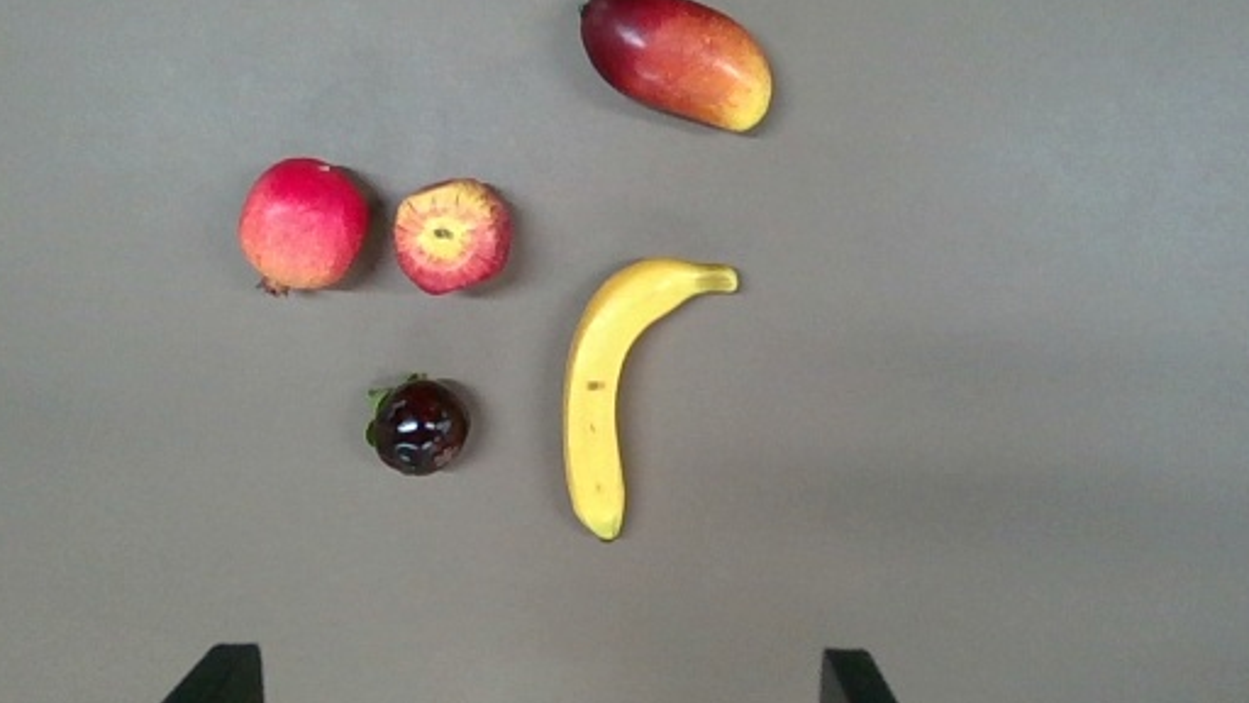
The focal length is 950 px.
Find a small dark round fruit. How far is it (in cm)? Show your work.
Position in the image: (415, 433)
Opposite edges: (402, 472), (436, 381)
Apparent size = √((436 − 402)² + (472 − 381)²) = 97 px
Physical size ≈ 6.1 cm
Depth = focal length × physical size ÷ apparent size = 950 × 6.1 ÷ 97 = 59.7 cm
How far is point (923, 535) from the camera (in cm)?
62.2
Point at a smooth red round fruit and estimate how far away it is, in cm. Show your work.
Position in the image: (303, 213)
Opposite edges: (303, 159), (303, 289)
Apparent size = 289 − 159 = 130 px
Physical size ≈ 7.7 cm
Depth = focal length × physical size ÷ apparent size = 950 × 7.7 ÷ 130 = 56.3 cm
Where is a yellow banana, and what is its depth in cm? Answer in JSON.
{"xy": [654, 286], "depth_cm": 58.0}
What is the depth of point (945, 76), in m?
0.584
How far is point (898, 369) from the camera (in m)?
0.610
